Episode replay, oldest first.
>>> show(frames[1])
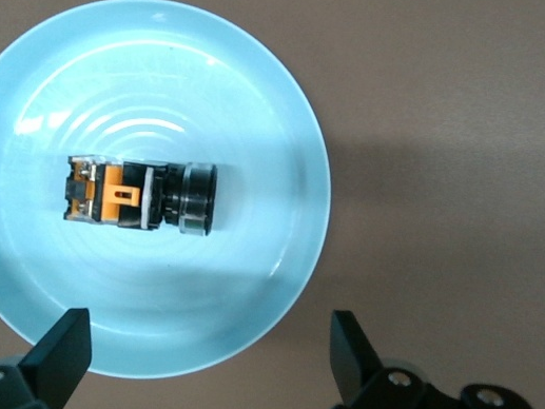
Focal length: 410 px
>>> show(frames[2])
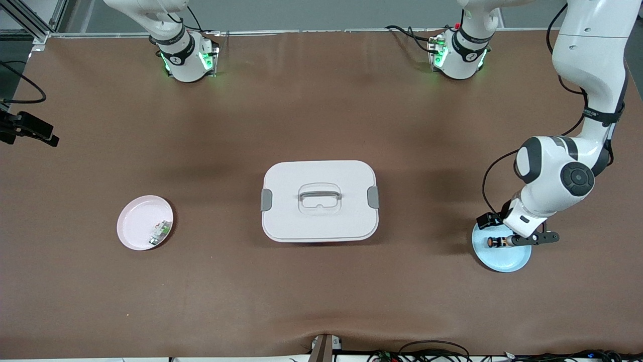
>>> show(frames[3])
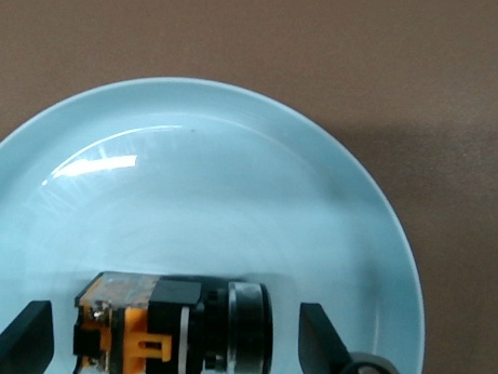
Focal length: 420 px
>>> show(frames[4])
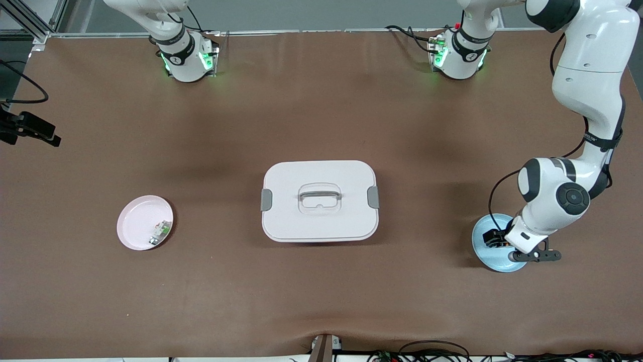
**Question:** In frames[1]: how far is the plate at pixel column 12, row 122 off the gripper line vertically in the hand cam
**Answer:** up by 86 mm

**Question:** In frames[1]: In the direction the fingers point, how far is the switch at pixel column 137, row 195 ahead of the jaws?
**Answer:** 21 mm

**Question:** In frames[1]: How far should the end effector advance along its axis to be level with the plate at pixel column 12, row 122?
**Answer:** 47 mm

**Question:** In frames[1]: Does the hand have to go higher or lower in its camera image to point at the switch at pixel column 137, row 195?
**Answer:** up

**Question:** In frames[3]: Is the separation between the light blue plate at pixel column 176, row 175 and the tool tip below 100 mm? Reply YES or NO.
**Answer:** YES

